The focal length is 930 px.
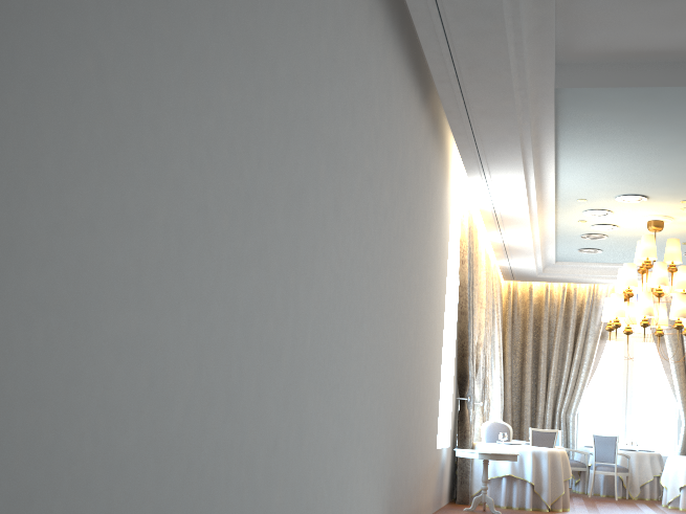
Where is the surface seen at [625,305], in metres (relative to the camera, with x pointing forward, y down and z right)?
(14.20, 0.74, 4.31)

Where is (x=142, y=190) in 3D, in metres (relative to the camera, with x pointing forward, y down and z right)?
(3.15, -0.23, -0.68)

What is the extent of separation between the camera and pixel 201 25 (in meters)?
3.62

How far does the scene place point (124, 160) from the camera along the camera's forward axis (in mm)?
3009

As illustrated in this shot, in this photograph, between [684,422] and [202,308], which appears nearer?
[202,308]

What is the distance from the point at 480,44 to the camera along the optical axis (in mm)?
7422

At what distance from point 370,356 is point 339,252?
4.41 feet

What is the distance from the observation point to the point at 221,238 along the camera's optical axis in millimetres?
3886

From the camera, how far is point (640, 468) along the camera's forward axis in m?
16.4

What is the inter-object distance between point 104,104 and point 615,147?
342 inches

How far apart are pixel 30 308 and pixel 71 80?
0.68 metres

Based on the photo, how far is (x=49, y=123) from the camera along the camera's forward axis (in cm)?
257

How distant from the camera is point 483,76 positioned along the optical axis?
319 inches

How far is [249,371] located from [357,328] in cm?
232

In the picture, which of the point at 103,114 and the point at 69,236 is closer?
the point at 69,236

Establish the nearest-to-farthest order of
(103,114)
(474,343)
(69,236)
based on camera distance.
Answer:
1. (69,236)
2. (103,114)
3. (474,343)

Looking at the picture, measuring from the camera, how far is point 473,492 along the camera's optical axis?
12672mm

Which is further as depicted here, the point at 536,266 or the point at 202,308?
the point at 536,266

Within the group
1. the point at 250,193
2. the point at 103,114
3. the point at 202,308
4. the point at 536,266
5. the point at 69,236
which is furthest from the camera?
the point at 536,266

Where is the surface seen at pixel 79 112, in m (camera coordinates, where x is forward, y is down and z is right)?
(2.73, -0.42, -0.77)

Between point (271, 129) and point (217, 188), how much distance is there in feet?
2.56

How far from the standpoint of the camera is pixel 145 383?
320 cm

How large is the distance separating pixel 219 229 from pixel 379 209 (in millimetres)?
3428
